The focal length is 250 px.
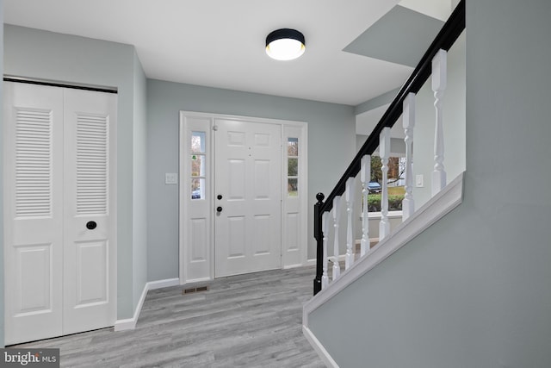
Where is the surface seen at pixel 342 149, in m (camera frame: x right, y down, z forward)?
(1.06, -0.54, 3.95)

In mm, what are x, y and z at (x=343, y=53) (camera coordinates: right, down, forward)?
(648, -1238, 2365)

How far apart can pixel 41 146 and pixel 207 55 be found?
1.57m

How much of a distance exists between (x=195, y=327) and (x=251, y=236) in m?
1.41

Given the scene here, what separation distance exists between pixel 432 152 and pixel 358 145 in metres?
3.18

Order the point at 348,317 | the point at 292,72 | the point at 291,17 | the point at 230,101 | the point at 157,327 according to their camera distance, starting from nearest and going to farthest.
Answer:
the point at 348,317, the point at 291,17, the point at 157,327, the point at 292,72, the point at 230,101

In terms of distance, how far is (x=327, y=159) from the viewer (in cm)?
386

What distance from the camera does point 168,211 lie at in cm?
304

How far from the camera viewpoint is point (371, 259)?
1312 millimetres

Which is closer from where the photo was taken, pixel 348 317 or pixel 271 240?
pixel 348 317

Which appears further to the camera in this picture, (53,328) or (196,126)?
(196,126)

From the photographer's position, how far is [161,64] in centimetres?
257

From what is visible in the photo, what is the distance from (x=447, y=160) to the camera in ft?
7.15

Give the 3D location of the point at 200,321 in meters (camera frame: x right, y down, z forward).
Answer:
(-0.69, 1.25, 2.27)

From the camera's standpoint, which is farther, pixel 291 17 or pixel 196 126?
pixel 196 126

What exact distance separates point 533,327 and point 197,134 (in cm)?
321

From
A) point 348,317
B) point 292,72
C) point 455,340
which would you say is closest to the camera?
point 455,340

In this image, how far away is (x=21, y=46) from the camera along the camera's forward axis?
74.2 inches

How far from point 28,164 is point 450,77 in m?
3.52

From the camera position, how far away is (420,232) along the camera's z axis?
3.36 ft

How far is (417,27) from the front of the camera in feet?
6.73

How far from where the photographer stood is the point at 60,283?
2.02m

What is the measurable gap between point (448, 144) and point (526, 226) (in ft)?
5.64
